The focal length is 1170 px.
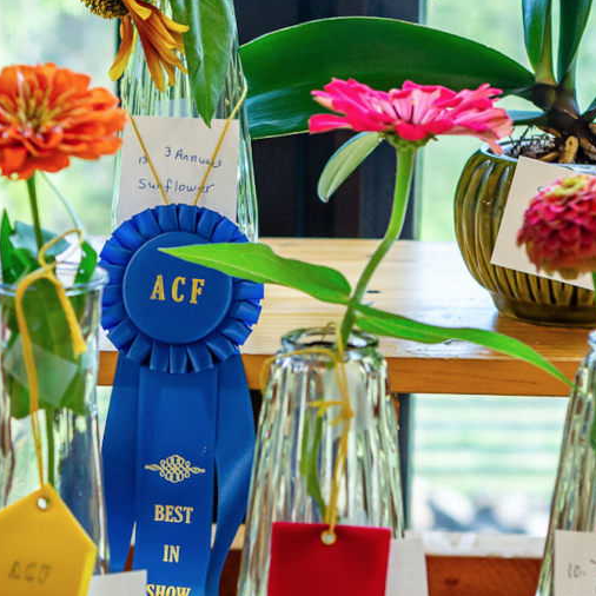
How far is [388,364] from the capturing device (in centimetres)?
71

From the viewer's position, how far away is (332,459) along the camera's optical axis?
0.64 metres

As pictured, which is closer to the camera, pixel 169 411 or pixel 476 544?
pixel 169 411

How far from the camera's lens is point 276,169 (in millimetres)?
1166

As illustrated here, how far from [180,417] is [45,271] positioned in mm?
212

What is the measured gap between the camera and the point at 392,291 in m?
0.84

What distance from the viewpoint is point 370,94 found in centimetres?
59

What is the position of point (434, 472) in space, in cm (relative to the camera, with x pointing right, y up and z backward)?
(15, -19, -131)

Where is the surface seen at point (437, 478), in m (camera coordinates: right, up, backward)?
(0.15, -0.20, -1.31)

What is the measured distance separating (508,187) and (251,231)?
0.17 m

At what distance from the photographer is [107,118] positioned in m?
0.53

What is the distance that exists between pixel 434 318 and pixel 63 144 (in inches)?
13.3

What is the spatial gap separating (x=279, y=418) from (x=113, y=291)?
0.48ft

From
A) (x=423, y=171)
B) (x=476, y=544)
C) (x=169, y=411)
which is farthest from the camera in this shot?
(x=423, y=171)

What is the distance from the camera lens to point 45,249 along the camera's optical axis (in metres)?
0.58

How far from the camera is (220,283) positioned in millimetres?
713

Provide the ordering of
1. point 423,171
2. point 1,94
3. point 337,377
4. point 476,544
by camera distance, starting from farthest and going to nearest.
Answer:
point 423,171 → point 476,544 → point 337,377 → point 1,94

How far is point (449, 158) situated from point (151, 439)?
60 cm

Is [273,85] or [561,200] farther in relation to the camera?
[273,85]

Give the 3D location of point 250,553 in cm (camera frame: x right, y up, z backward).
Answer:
(-3, -15, -66)

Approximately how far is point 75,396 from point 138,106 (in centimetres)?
25

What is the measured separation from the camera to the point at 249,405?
76 cm

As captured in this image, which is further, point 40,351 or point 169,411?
point 169,411
